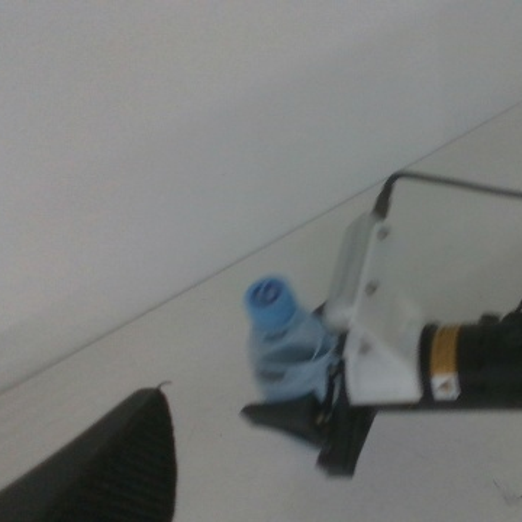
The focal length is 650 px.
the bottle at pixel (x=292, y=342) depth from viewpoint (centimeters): 42
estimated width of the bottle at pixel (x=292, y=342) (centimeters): 6
